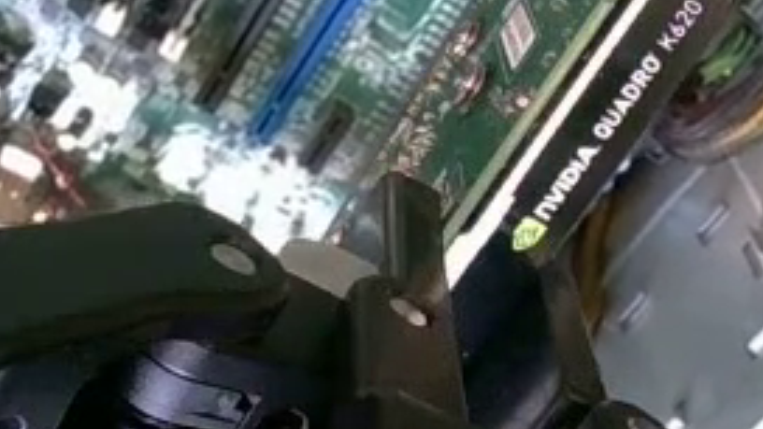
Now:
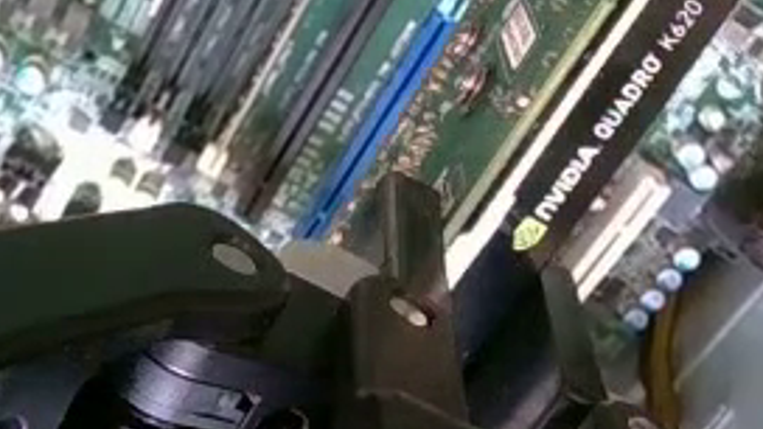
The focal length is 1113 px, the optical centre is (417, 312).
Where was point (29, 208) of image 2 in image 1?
[1, 89]
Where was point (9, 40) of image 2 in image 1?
out of view
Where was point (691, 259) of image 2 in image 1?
hidden
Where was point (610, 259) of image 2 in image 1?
hidden
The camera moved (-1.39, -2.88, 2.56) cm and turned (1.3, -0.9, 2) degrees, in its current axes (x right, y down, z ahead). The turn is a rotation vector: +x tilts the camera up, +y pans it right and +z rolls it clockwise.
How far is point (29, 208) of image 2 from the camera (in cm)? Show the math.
Match in image 1: (1, 89)
Lens distortion: small
Without the rotation = (1, 89) rotated by (-1.3, 0.9, -2) degrees = (15, 131)
Parallax in y = 131 - 208 = -77 px
Pixels from centre = 131 - 312 = -181 px
Depth = (focal length · move down - pixels from centre · move ahead) / parallax = (1113 · (-2.88) - (-181) · 2.56) / (-77) = (-3205.44 - (-463.36)) / (-77) = -2742.08 / (-77) = 35.6 cm
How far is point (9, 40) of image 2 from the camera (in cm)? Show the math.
Match in image 1: out of view, so can't triangulate
Estimated depth ≈ 32.6 cm
